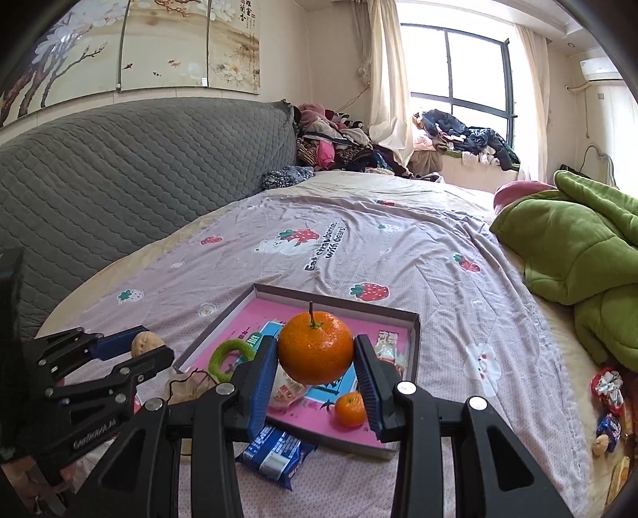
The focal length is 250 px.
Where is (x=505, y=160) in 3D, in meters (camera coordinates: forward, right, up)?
(1.836, 2.062, 1.295)

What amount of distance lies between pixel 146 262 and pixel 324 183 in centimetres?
103.8

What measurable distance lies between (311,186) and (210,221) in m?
0.64

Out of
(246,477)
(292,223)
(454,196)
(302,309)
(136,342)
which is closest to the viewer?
(136,342)

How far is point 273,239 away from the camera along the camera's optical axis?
2.161 feet

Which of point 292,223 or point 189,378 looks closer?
point 189,378

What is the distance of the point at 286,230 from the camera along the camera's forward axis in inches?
27.49

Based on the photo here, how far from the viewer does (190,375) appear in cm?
24.0

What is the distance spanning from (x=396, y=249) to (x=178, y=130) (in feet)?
3.19

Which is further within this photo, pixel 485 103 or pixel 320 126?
pixel 485 103

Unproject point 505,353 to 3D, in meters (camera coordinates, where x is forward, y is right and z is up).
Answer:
(0.290, 0.300, -0.119)

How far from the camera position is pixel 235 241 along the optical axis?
26.09 inches

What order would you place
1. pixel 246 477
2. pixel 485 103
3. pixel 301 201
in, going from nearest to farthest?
pixel 246 477 < pixel 301 201 < pixel 485 103

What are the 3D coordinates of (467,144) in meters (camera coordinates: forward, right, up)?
(2.017, 1.654, 1.486)

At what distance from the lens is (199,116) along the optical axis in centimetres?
86.0

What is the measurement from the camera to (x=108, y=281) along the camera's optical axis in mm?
502

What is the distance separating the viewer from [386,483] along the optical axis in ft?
0.58

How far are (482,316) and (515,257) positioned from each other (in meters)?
0.33

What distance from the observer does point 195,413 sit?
6.2cm

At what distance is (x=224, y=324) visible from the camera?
1.255 ft

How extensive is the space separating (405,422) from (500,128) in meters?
3.72

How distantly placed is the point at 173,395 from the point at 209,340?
0.13 meters

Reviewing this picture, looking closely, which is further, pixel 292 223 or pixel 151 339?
pixel 292 223
